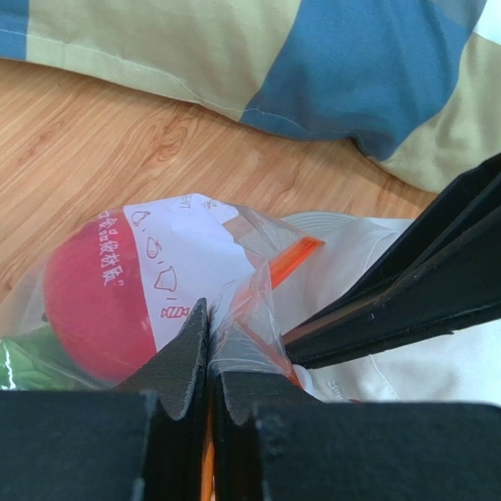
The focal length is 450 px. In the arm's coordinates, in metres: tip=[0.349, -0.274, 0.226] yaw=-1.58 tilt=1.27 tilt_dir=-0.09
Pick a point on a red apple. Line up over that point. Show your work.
Red apple: pixel (95, 302)
Spot straight below the gripper: (132, 382)
Error right in the image ≈ -0.036 m
Error up in the image ≈ 0.009 m
Image right, in the arm's axes = (cos(yaw), sin(yaw)) = (cos(-1.58), sin(-1.58)) = (-0.009, -1.000)
Image up, in the arm's axes = (-sin(yaw), cos(yaw)) = (1.000, -0.009)
Move = error right · image right + error up · image up = -0.036 · (-0.009, -1.000) + 0.009 · (1.000, -0.009) = (0.009, 0.036) m
New position = tip + move = (0.349, -0.274) + (0.009, 0.036) = (0.358, -0.238) m
Length of the move = √(0.009² + 0.036²) = 0.037 m
Lined up before moving (within 0.02 m)? 0.037 ≥ 0.02, so no
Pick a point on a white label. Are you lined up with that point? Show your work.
White label: pixel (179, 251)
Spot straight below the gripper: (132, 382)
Error right in the image ≈ -0.009 m, after correcting for the viewing angle (in raw pixels, the point is right of the landing spot)
Error up in the image ≈ 0.025 m
Image right, in the arm's axes = (cos(yaw), sin(yaw)) = (cos(-1.58), sin(-1.58)) = (-0.009, -1.000)
Image up, in the arm's axes = (-sin(yaw), cos(yaw)) = (1.000, -0.009)
Move = error right · image right + error up · image up = -0.009 · (-0.009, -1.000) + 0.025 · (1.000, -0.009) = (0.025, 0.009) m
New position = tip + move = (0.349, -0.274) + (0.025, 0.009) = (0.374, -0.265) m
Length of the move = √(0.025² + 0.009²) = 0.027 m
Lined up (within 0.02 m)? 0.027 ≥ 0.02, so no
